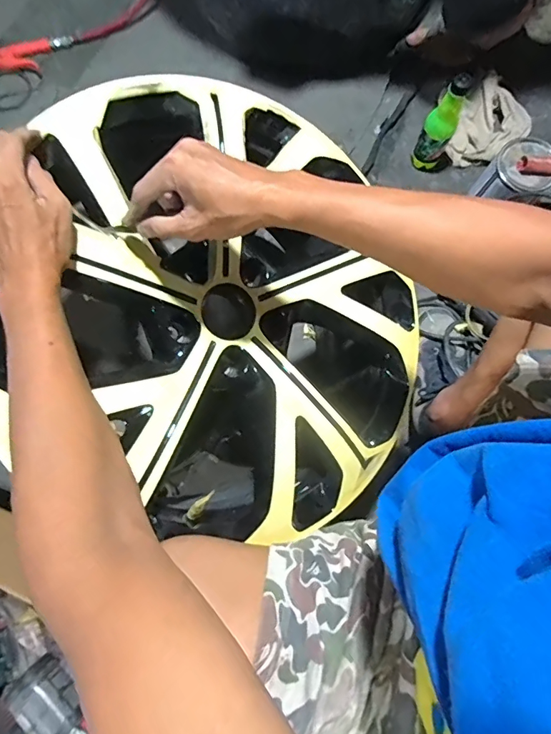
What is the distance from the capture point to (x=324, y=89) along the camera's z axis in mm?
905

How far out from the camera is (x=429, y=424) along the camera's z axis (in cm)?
72.4

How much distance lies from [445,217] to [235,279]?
26.1 cm

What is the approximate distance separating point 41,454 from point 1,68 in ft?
3.46

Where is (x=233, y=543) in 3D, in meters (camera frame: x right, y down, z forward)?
(-0.044, 0.180, 0.463)

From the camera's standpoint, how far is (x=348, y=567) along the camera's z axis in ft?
1.49

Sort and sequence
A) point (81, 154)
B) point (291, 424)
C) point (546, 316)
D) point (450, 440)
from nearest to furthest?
point (450, 440)
point (546, 316)
point (81, 154)
point (291, 424)

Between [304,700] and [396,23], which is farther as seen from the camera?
[396,23]

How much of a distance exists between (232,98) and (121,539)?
19.62 inches

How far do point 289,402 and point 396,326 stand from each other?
196 millimetres

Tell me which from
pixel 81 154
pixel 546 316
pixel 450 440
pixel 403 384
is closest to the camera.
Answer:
pixel 450 440

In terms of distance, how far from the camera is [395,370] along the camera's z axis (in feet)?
2.02

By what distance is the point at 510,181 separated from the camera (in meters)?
0.75

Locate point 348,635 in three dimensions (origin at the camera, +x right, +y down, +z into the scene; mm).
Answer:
(63, 234, 403)

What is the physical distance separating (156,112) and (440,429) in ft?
1.94

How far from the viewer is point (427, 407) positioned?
0.73 metres

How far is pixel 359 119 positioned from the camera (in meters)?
0.91

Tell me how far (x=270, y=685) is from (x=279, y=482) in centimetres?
18.6

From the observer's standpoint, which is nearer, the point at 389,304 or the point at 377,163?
the point at 389,304

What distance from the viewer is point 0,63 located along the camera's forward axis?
91.2 cm

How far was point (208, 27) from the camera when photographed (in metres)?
0.93

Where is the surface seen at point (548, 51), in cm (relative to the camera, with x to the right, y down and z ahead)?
(59.2, -68.5, 96.1)

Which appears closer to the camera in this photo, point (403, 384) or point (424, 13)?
point (403, 384)
